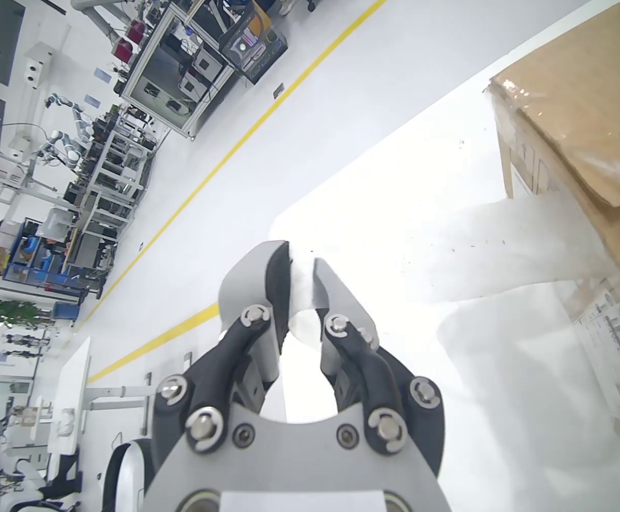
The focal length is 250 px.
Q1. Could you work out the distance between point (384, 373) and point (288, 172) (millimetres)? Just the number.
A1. 1615

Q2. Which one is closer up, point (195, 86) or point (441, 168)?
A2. point (441, 168)

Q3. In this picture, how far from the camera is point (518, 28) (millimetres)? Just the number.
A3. 919

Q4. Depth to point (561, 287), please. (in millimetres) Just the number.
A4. 222

